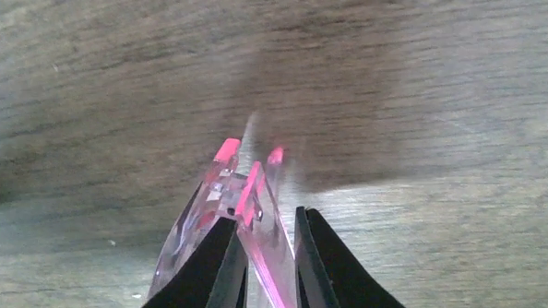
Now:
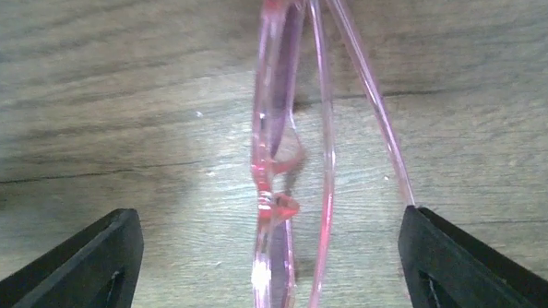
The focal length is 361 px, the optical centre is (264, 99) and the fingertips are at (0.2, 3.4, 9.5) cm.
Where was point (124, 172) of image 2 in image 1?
[46, 292]
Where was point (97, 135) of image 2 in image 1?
[9, 258]
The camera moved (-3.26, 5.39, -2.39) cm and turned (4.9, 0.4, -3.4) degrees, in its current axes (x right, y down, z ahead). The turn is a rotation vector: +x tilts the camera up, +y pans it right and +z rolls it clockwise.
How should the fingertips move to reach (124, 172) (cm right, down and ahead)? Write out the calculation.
In image 1: (46, 292)
Lens distortion: small
Corrected for the turn = (46, 292) rotated by (-4.9, -0.4, 3.4) degrees = (19, 320)
Shift in y = 320 − 172 = 148 px
Pixels from centre = 320 − 99 = 221 px
Depth = (focal length × move down − pixels from centre × move ahead) / shift = (361 × 5.39 − 221 × (-2.39)) / 148 = (1945.79 − (-528.19)) / 148 = 2473.98 / 148 = 16.7 cm
Right of the camera = (x − centre x) × depth / focal length = (124 − 264) × 16.7 / 361 = -6.5 cm
Down from the camera = (y − centre y) × depth / focal length = (172 − 99) × 16.7 / 361 = 3.4 cm
From the fingertips = (right, down, depth) − fingertips = (-6.5, 3.4, 16.7) − (0.2, 3.4, 9.5) = (-6.7, 0.0, 7.2) cm
Is that point where the fingertips would close? no
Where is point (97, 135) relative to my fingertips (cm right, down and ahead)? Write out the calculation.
In image 1: (9, 258)
Lens distortion: small
Corrected for the turn = (9, 258) rotated by (-4.9, -0.4, 3.4) degrees = (-16, 281)
Shift in y = 281 − 135 = 146 px
Pixels from centre = 281 − 99 = 182 px
Depth = (focal length × move down − pixels from centre × move ahead) / shift = (361 × 5.39 − 182 × (-2.39)) / 146 = (1945.79 − (-434.98)) / 146 = 2380.77 / 146 = 16.3 cm
Right of the camera = (x − centre x) × depth / focal length = (97 − 264) × 16.3 / 361 = -7.5 cm
Down from the camera = (y − centre y) × depth / focal length = (135 − 99) × 16.3 / 361 = 1.6 cm
From the fingertips = (right, down, depth) − fingertips = (-7.5, 1.6, 16.3) − (0.2, 3.4, 9.5) = (-7.7, -1.8, 6.8) cm
Is that point where the fingertips would close? no
